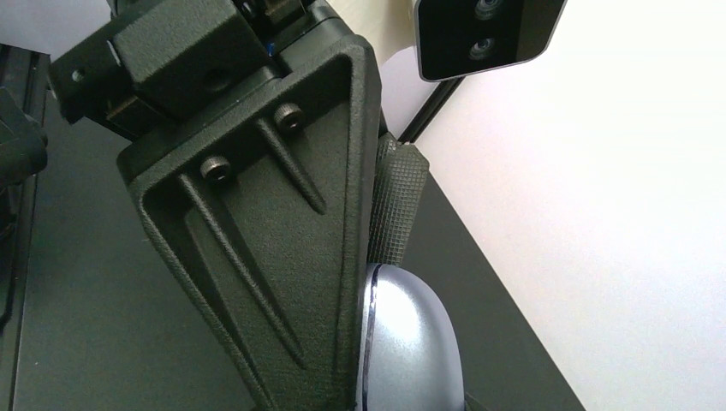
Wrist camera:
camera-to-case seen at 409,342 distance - 9.0 cm
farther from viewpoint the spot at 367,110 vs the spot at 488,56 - the spot at 488,56
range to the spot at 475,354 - 56.4 cm
